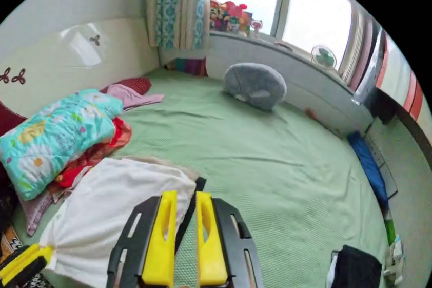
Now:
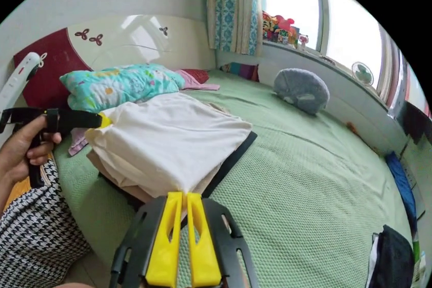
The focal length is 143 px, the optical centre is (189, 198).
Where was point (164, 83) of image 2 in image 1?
[96, 124]
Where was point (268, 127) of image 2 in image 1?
[219, 155]
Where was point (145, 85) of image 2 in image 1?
[75, 136]
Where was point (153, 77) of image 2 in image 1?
[82, 120]
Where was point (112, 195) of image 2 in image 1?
hidden
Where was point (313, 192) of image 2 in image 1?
[267, 233]
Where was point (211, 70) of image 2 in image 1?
[154, 71]
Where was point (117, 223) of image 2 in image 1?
out of view
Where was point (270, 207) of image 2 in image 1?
hidden
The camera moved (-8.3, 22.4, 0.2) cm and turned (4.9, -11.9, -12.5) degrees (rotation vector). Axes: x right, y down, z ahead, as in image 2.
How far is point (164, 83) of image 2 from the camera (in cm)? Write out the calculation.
Same point in image 1: (96, 124)
Lens distortion: too large to triangulate
Estimated depth ≈ 54.9 cm
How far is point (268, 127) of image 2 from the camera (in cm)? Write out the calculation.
Same point in image 1: (219, 155)
Lens distortion: too large to triangulate
Estimated depth ≈ 52.9 cm
